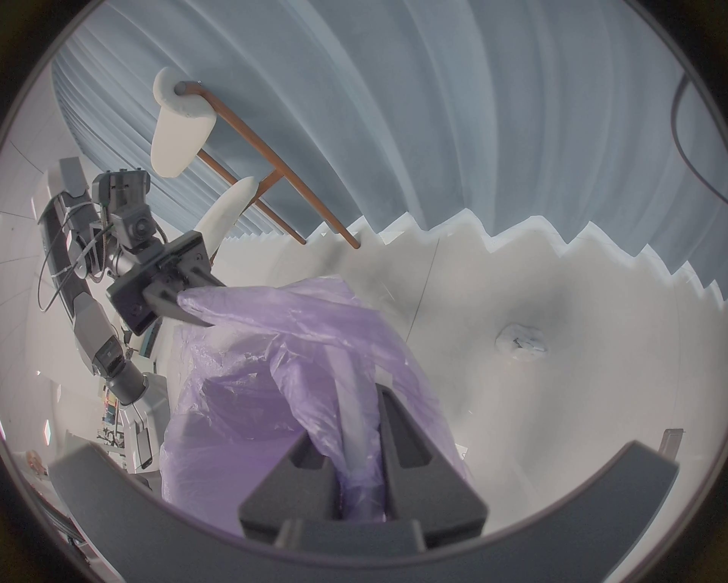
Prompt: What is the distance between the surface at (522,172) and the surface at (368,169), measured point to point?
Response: Estimated: 15.4 inches.

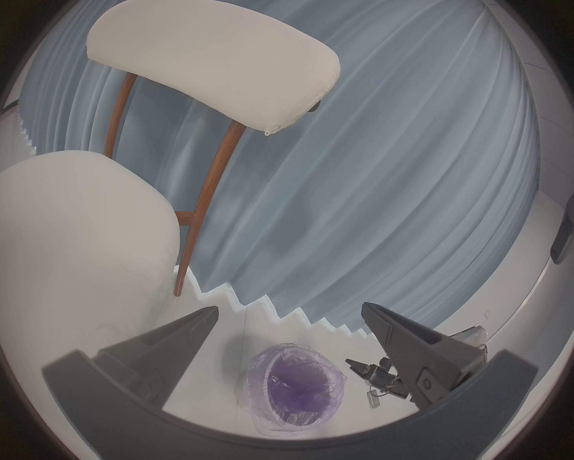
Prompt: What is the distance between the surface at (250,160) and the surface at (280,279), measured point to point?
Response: Estimated: 20.5 inches.

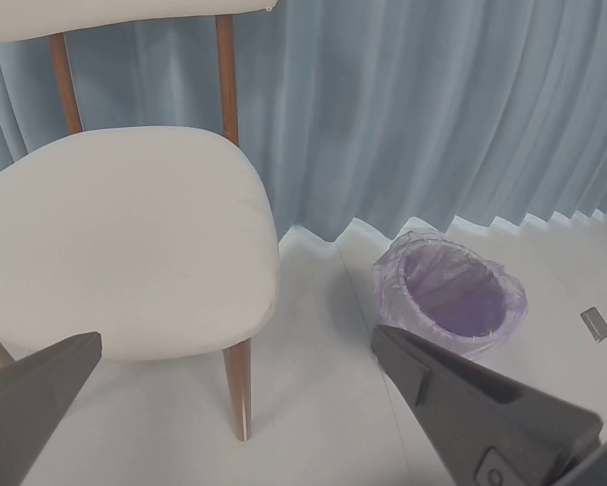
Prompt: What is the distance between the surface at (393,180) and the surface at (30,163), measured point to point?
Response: Estimated: 32.3 inches.

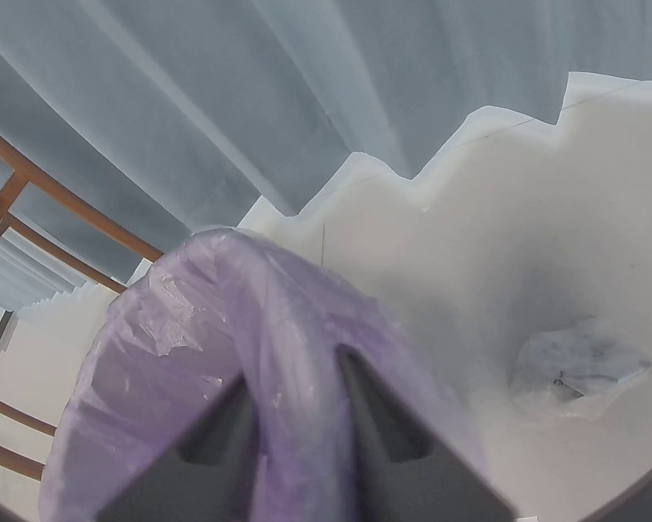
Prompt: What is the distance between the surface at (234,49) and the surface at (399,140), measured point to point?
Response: Estimated: 9.3 inches.

